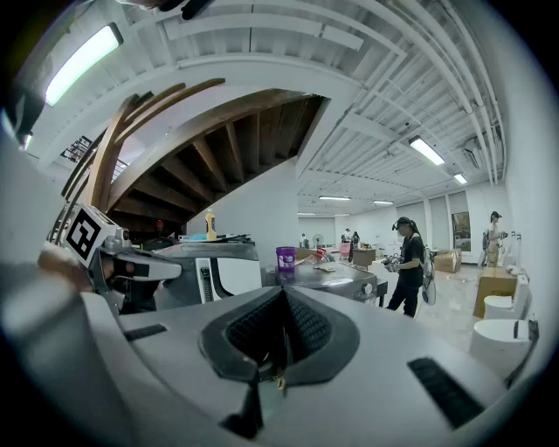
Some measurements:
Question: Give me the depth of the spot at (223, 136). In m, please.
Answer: 0.943m

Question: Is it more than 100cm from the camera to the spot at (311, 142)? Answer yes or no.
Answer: yes

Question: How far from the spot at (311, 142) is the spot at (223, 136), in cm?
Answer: 119.9cm

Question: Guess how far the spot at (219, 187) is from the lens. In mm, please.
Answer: 1707mm

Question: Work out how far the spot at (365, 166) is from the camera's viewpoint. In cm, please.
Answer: 261.9cm

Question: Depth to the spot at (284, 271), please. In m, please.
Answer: 0.951m

